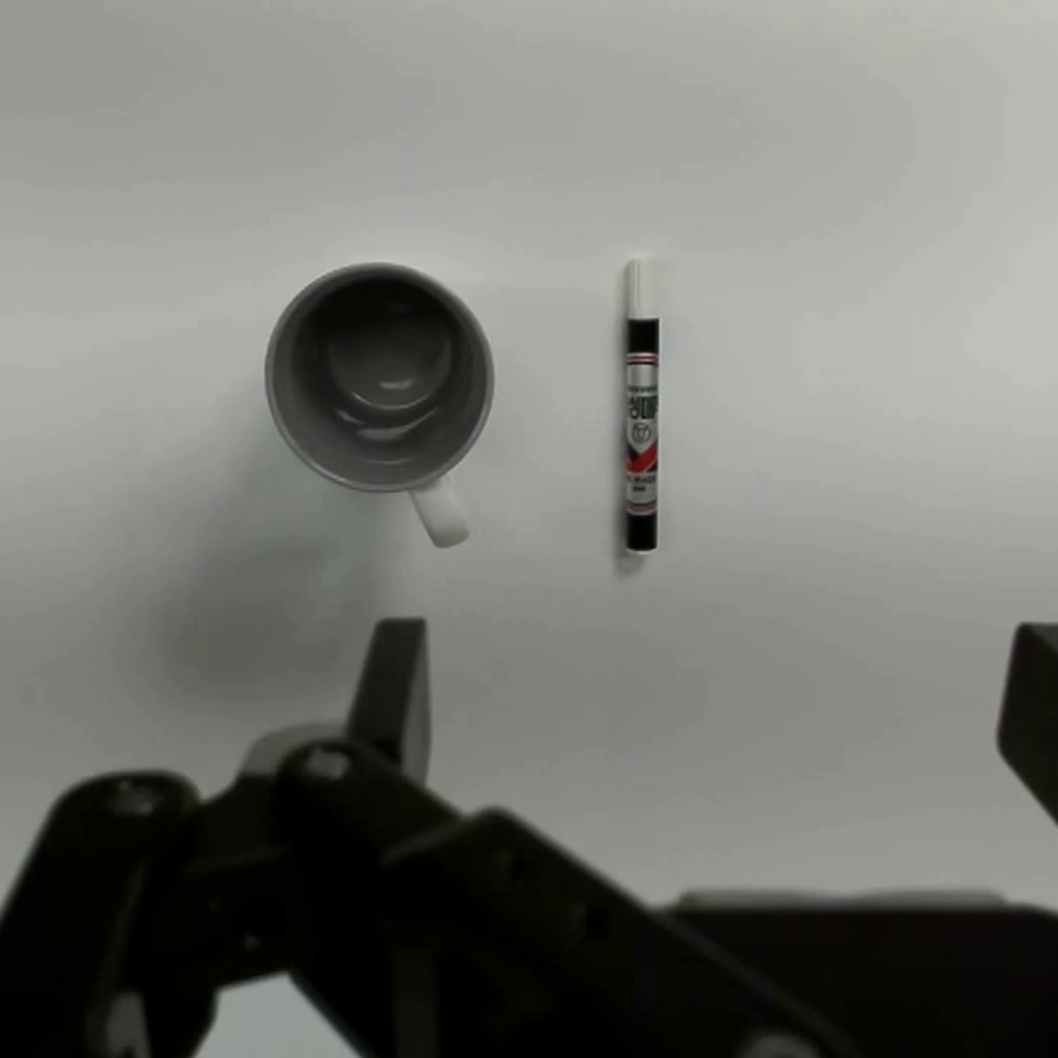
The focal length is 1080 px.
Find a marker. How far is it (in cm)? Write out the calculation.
Pixel: (642, 269)
Endpoints: (639, 553), (644, 259)
Size in pixels = sqrt((644 - 639)^2 + (553 - 259)^2) = 294 px
Actual size: about 14.4 cm
Distance from the camera = focal length * actual size / size in pixels = 1080 * 14.4 / 294 = 52.9 cm
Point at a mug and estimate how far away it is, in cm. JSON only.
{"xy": [381, 376], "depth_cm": 51.9}
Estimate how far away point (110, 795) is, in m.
0.106
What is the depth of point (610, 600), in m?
0.564
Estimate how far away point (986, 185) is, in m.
0.528
